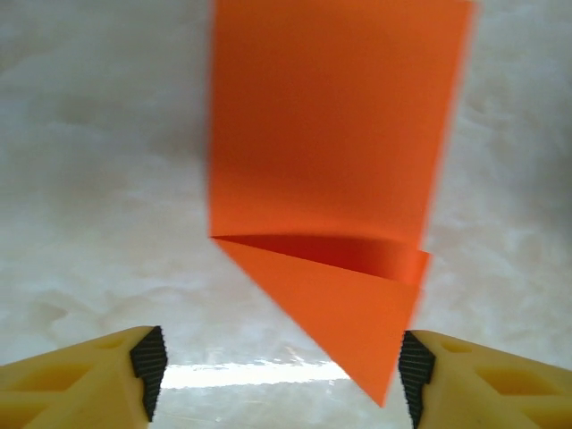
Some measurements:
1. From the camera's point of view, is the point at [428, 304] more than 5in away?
yep
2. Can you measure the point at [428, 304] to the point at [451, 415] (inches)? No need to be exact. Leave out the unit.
5
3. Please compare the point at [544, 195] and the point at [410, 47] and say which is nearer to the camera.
point at [410, 47]
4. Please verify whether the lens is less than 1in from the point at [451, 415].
nope
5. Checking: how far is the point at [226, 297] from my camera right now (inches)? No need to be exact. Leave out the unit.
6
